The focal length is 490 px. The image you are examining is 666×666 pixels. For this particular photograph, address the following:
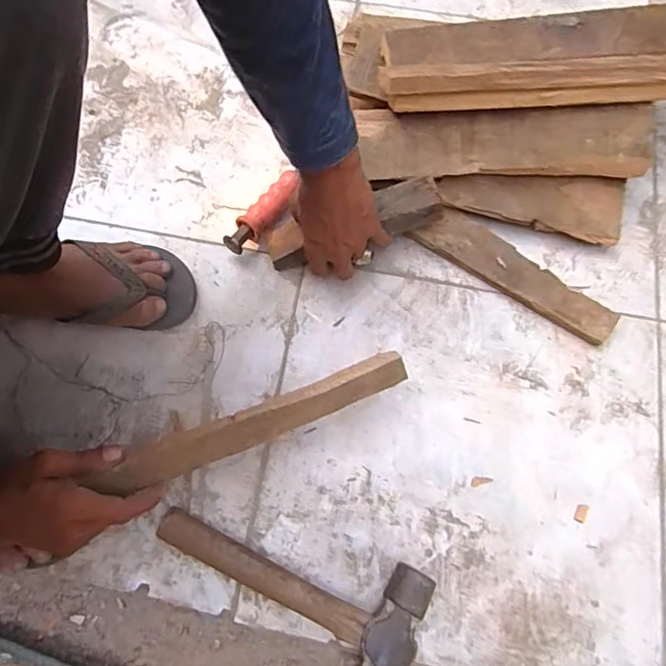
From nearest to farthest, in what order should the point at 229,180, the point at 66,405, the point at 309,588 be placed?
1. the point at 309,588
2. the point at 66,405
3. the point at 229,180

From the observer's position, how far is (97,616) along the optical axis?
0.456 meters

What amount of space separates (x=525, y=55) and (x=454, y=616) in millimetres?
581

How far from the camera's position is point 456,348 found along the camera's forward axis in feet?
1.819

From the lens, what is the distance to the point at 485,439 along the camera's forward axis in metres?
0.527

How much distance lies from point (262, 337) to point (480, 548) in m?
0.308

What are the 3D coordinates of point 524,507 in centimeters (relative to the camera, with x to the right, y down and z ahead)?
(19.0, 17.5, 51.2)

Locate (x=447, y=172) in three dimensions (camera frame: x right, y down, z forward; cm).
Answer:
(12.1, -17.3, 53.9)

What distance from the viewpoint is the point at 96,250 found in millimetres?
514

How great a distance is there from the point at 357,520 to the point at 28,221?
1.314 feet

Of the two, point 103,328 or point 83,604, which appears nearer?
point 83,604

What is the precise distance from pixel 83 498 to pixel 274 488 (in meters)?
0.182

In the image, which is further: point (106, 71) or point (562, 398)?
point (106, 71)

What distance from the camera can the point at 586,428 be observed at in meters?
0.540

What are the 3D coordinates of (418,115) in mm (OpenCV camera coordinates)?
(90, -235, 535)

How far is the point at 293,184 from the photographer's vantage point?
55.9 centimetres

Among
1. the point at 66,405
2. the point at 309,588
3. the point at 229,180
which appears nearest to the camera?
the point at 309,588

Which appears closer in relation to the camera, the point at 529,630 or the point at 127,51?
the point at 529,630

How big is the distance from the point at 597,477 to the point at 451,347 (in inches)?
7.56

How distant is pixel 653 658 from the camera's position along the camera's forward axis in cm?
48.5

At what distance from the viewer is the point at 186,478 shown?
0.492 meters

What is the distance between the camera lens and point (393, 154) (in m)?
0.543

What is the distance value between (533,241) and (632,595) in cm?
37.5
